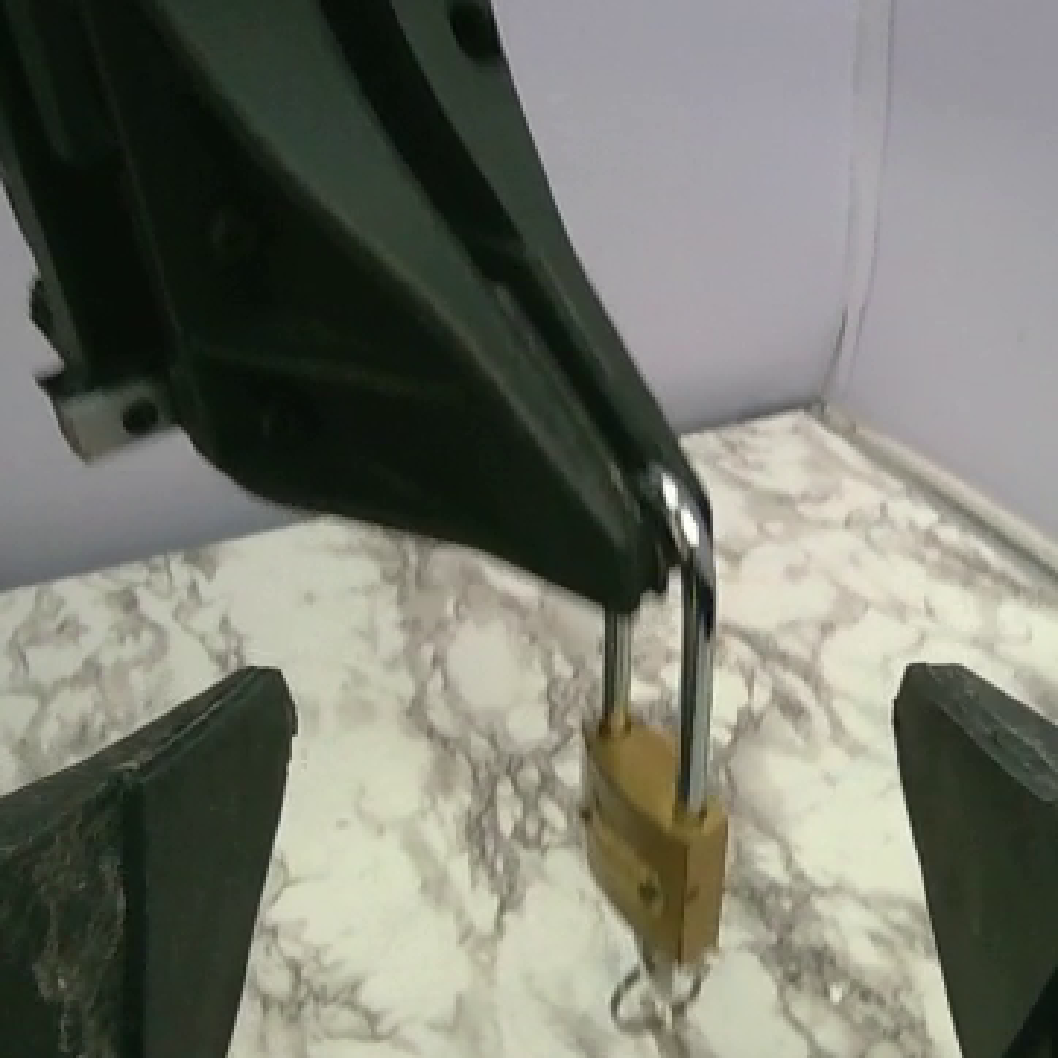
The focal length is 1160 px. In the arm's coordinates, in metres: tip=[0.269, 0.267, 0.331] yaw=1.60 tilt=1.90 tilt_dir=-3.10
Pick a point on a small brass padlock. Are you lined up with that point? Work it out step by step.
Small brass padlock: at (653, 808)
Spot straight below the gripper: (588, 883)
Gap right in the picture ≈ 0.008 m
Gap up in the picture ≈ 0.000 m
Picture right, in the arm's axes = (cos(yaw), sin(yaw)) = (cos(1.60), sin(1.60)) = (-0.029, 1.000)
Picture up, in the arm's axes = (-sin(yaw), cos(yaw)) = (-1.000, -0.029)
Move = gap right × picture right + gap up × picture up = 0.008 × (-0.029, 1.000) + 0.000 × (-1.000, -0.029) = (0.000, 0.008) m
Goal = tip + move = (0.269, 0.267) + (0.000, 0.008) = (0.269, 0.275) m
Length of the move = √(0.000² + 0.008²) = 0.008 m
Lined up (within 0.02 m)? 0.008 < 0.02, so yes
